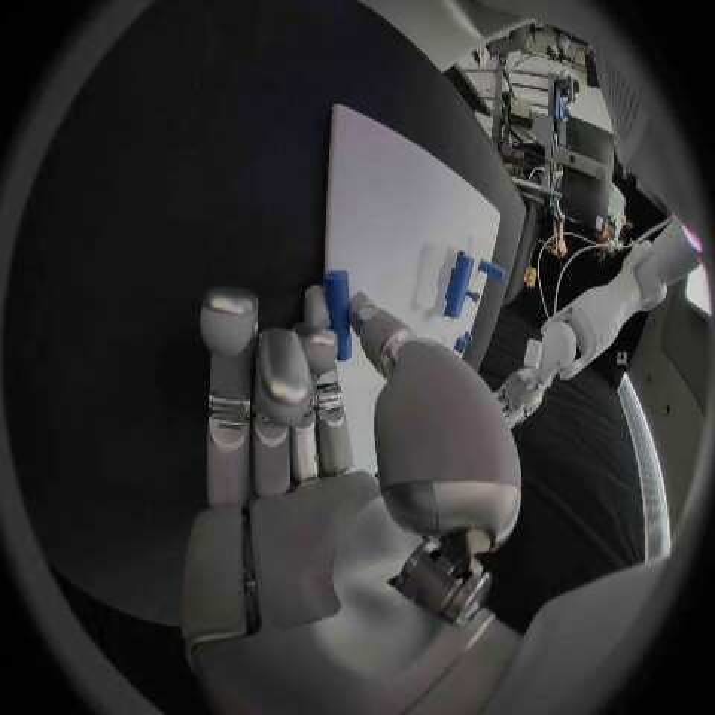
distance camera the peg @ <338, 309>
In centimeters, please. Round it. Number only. 13
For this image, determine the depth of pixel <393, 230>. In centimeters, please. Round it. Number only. 14
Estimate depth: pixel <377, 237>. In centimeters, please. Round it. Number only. 14
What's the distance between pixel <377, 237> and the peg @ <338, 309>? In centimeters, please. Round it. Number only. 5
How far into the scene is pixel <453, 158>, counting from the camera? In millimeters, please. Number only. 152
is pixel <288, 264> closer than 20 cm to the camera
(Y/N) Y.
